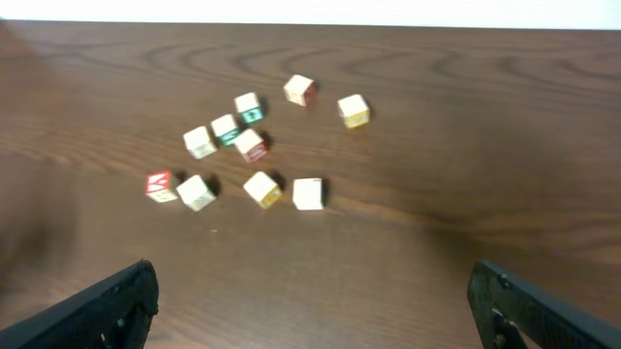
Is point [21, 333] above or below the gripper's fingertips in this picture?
Below.
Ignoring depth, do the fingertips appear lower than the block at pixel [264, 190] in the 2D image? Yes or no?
Yes.
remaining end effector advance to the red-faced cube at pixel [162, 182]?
304 millimetres.
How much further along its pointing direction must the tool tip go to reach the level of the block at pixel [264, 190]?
271 millimetres.
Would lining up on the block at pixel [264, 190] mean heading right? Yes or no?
No.
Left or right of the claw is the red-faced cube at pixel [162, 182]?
Left.
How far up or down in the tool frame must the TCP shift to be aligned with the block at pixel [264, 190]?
109 millimetres down.
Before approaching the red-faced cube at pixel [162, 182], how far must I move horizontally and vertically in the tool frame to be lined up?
196 millimetres left; 115 millimetres down.
